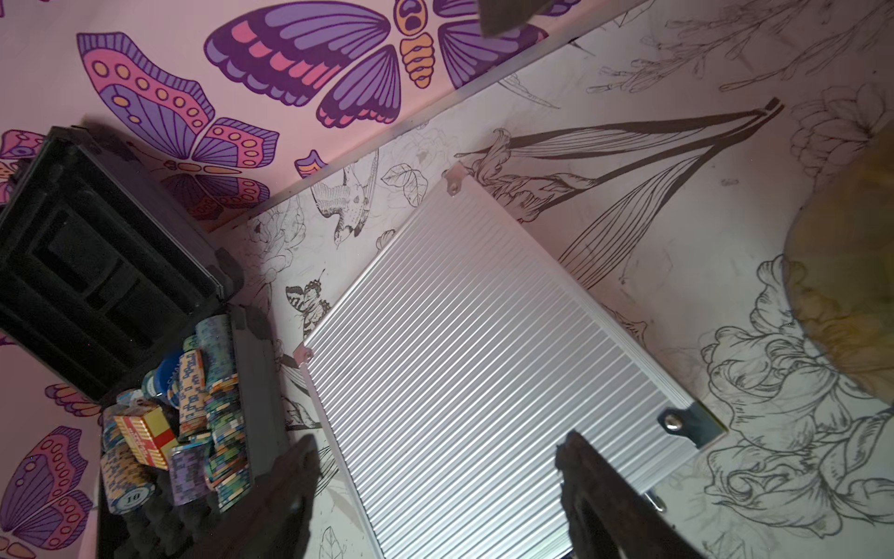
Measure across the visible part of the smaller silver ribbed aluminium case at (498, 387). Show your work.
Actual size ~ 19.9 cm
Opposite edges: (366, 520), (589, 297)
Size in the image = sqrt((589 - 366)**2 + (520 - 297)**2) = 315 px
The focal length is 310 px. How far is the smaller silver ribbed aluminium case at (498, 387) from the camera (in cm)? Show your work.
Distance from the camera = focal length * actual size / size in the image = 310 * 19.9 / 315 = 19.6 cm
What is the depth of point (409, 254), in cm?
23.7
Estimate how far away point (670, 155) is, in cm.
22.1
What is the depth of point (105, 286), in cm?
42.0
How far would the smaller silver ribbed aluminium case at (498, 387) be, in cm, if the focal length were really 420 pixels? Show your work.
Distance from the camera = focal length * actual size / size in the image = 420 * 19.9 / 315 = 26.5 cm
